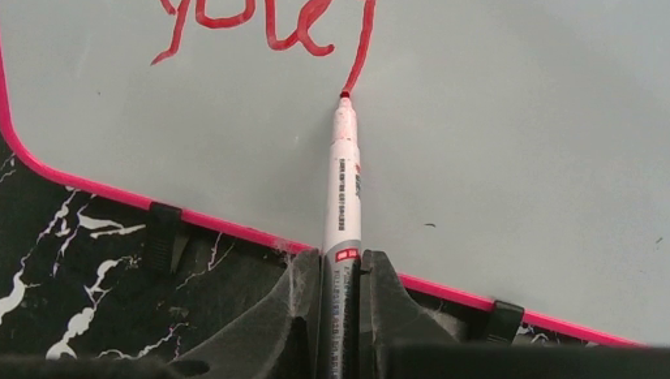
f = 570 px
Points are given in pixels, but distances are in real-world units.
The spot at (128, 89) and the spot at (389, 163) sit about 104 millimetres from each other.
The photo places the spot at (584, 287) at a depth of 224 millimetres.
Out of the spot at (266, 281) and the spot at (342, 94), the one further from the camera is the spot at (266, 281).
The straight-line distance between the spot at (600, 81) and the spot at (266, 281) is 167 millimetres.
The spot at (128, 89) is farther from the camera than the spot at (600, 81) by 42 millimetres.
